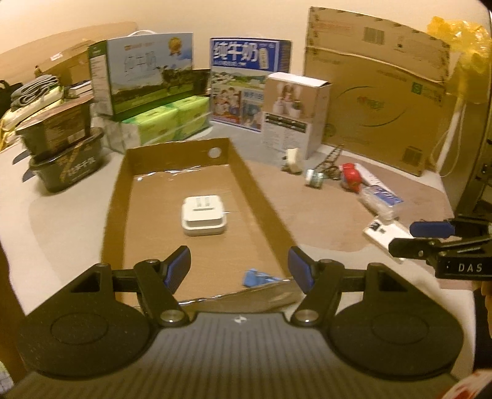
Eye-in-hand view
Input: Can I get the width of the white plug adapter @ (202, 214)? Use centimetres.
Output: 6.3 centimeters
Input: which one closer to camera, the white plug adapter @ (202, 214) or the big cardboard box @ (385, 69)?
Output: the white plug adapter
